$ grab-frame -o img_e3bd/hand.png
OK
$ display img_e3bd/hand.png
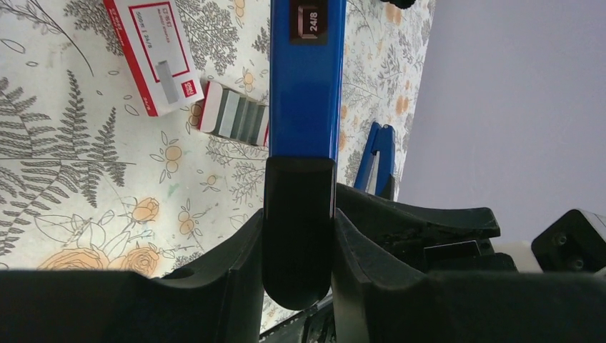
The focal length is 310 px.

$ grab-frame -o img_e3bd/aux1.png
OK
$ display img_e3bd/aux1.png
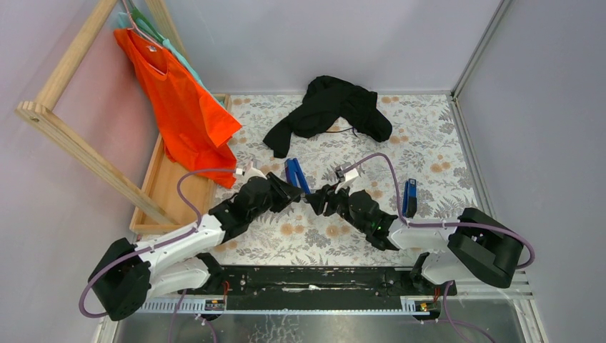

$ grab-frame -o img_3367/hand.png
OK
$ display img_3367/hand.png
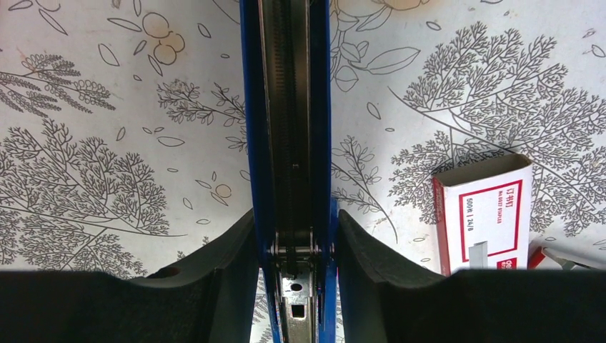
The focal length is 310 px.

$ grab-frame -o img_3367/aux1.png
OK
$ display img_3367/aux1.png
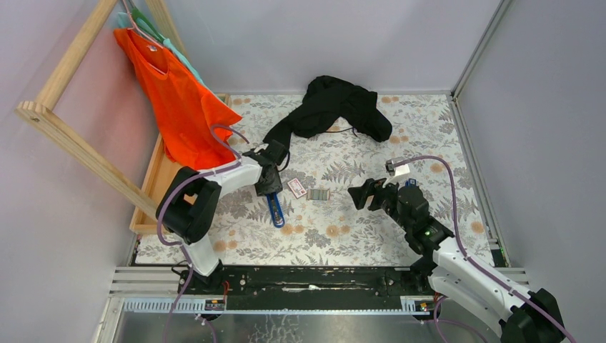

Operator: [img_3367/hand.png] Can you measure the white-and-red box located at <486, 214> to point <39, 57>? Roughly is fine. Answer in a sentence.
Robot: Taking depth into account, the white-and-red box located at <486, 214> and point <39, 57> are 8 inches apart.
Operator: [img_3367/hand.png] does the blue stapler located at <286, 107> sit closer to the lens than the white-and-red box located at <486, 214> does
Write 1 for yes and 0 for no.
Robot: 1
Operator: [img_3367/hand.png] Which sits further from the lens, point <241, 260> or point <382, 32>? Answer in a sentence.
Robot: Given point <382, 32> and point <241, 260>, the farther one from the lens is point <382, 32>.
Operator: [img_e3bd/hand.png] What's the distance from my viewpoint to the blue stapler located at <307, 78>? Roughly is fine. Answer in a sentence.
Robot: Measured from the camera, the blue stapler located at <307, 78> is 4 inches away.
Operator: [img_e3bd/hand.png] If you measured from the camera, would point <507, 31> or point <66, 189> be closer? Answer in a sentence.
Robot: Of the two, point <507, 31> and point <66, 189>, the one nearest the camera is point <66, 189>.
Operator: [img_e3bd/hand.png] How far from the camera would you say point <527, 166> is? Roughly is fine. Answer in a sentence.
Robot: The camera is separated from point <527, 166> by 25 inches.
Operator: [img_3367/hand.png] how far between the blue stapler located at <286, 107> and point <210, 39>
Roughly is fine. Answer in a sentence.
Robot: In the real scene, the blue stapler located at <286, 107> and point <210, 39> are separated by 2 inches, point to point.
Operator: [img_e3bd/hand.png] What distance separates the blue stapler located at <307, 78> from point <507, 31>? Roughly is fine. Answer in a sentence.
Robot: Going straight from the blue stapler located at <307, 78> to point <507, 31> covers 30 inches.
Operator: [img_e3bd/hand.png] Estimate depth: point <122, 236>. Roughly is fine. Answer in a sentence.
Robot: Point <122, 236> is at a depth of 8 inches.
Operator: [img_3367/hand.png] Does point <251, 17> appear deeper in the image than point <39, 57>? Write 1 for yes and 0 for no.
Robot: 0
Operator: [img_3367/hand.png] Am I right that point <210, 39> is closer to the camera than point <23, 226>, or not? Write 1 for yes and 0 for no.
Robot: 1
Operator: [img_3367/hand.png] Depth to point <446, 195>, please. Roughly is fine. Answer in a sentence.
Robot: The camera's distance to point <446, 195> comes out to 5 inches.
